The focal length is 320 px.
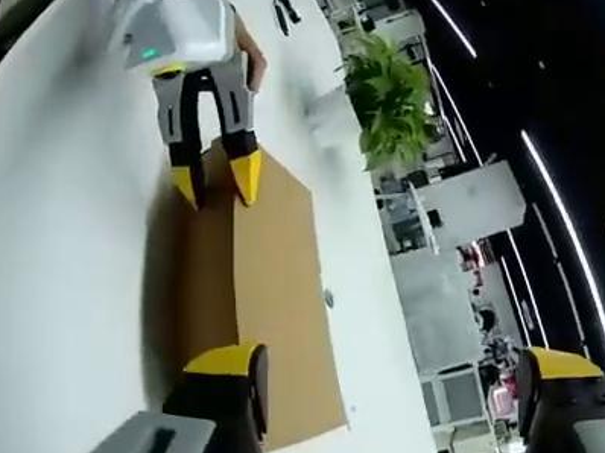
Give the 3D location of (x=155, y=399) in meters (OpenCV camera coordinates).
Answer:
(-0.136, 0.147, 0.228)

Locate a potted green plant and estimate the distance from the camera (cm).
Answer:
(391, 98), 67.8 cm

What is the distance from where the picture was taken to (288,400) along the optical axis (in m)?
0.24

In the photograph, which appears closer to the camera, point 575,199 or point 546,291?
point 575,199

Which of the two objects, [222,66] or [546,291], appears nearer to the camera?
[222,66]

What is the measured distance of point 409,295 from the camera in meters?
1.14

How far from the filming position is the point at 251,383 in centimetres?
9.0

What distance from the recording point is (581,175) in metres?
2.40

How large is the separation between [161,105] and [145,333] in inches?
7.89

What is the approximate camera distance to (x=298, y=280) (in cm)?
33.5

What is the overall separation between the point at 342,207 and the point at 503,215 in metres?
4.98

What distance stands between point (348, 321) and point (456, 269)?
2.355 ft

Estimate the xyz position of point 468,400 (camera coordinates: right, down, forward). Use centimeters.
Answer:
(120.8, 141.3, 199.8)

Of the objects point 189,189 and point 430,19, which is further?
point 430,19

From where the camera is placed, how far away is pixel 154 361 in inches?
9.65

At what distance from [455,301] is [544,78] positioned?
120.54 inches

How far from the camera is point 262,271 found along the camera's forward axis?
0.932ft

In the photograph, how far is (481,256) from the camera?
16.240ft
